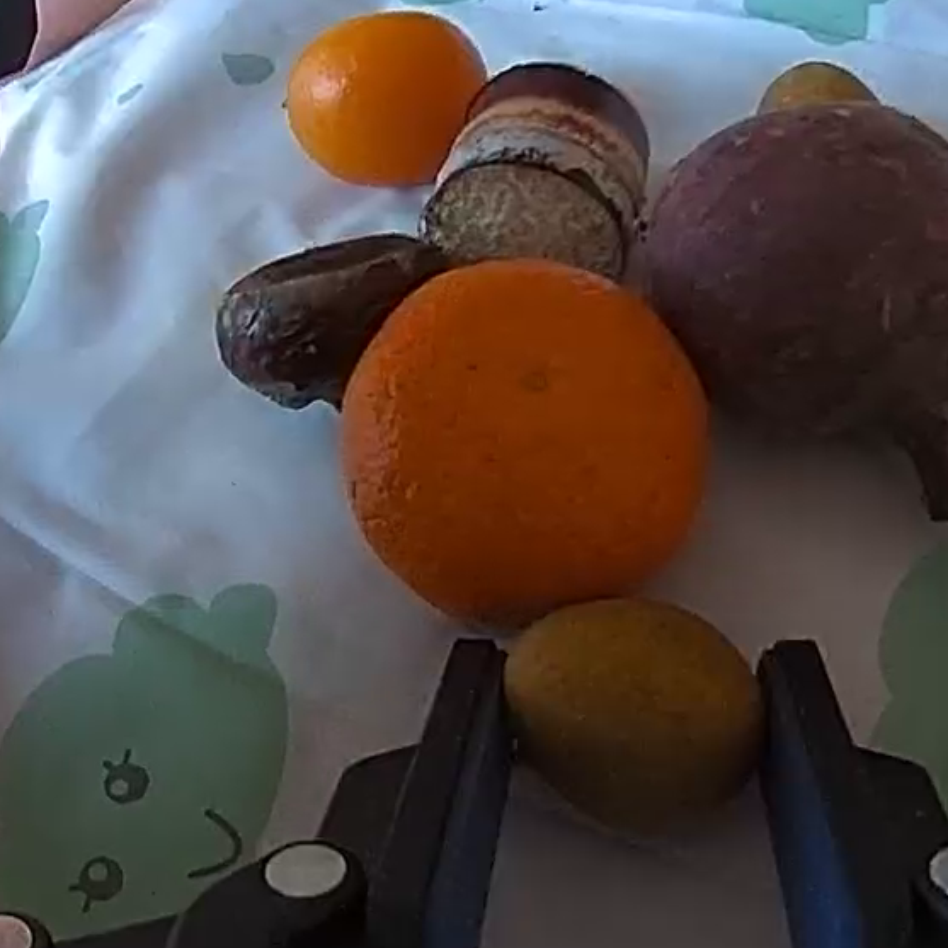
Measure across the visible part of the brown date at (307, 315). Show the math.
Actual size: about 2.8 cm
Endpoints: (250, 388), (371, 235)
Apparent size = sqrt((371 - 250)^2 + (388 - 235)^2) = 195 px
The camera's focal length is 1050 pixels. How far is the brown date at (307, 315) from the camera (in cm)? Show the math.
Distance from the camera = focal length * actual size / apparent size = 1050 * 2.8 / 195 = 15.1 cm
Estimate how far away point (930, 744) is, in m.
0.123
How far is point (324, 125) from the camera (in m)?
0.190
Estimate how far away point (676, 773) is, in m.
0.105
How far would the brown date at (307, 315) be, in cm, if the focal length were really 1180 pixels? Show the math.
Distance from the camera = focal length * actual size / apparent size = 1180 * 2.8 / 195 = 16.9 cm
